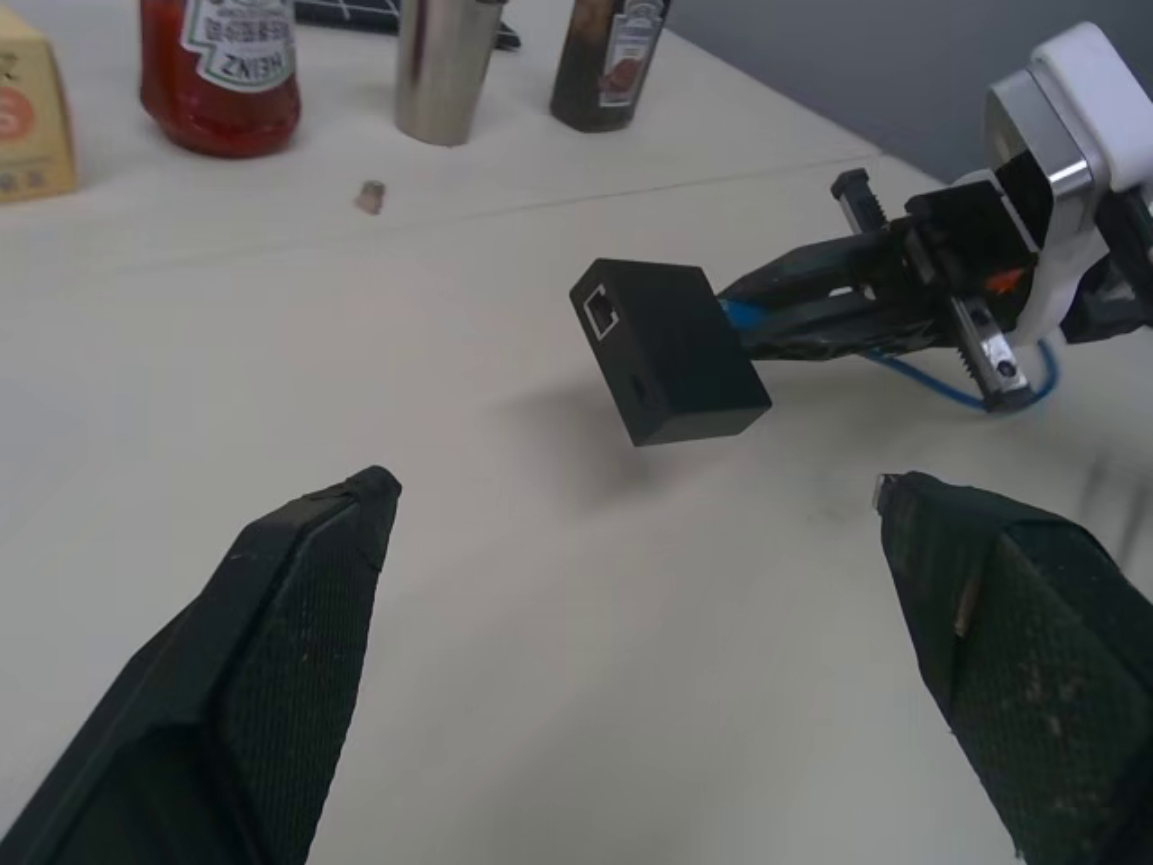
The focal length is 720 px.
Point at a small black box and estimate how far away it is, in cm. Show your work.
Position in the image: (669, 348)
Opposite edges: (632, 262), (708, 437)
Span in pixels = √((708 − 632)² + (437 − 262)²) = 191 px
Real span ≈ 5.8 cm
Depth = focal length × real span / span in pixels = 720 × 5.8 / 191 = 21.9 cm
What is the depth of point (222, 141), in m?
0.320
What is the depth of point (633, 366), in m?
0.204
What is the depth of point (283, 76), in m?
0.325
